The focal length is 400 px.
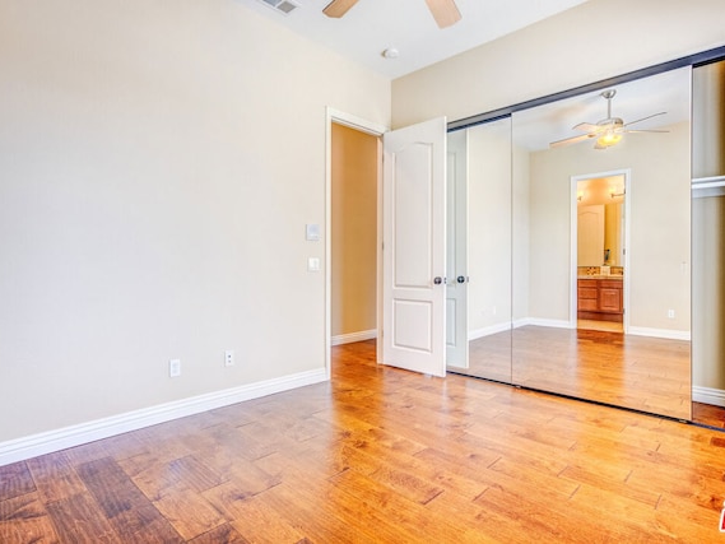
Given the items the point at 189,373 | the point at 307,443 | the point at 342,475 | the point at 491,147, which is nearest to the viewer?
the point at 342,475

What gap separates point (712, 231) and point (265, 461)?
3.37m

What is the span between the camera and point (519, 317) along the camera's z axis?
3961 mm

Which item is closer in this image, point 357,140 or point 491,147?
point 491,147

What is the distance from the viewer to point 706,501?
176cm

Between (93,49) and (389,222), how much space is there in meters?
2.74

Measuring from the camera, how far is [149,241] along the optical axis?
275cm

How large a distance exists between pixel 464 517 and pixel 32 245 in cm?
268

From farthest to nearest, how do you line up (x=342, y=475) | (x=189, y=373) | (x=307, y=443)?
(x=189, y=373) → (x=307, y=443) → (x=342, y=475)

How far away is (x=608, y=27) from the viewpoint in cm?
292

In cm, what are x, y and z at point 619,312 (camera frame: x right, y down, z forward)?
(219, 35, 333)

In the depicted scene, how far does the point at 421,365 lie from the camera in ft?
13.1

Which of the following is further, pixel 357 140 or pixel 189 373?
pixel 357 140

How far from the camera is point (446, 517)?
1.69m

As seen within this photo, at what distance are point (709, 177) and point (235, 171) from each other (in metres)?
3.45

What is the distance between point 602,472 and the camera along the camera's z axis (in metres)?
2.04

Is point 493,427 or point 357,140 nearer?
point 493,427

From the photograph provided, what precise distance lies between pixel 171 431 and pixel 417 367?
7.42 feet

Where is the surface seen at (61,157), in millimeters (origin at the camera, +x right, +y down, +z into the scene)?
(-1776, -678, 2410)

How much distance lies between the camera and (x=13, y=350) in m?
2.28

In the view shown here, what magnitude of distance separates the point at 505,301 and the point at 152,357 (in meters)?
3.17

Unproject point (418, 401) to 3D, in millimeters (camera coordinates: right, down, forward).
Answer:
(448, 1032, 3152)

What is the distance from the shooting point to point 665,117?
112 inches
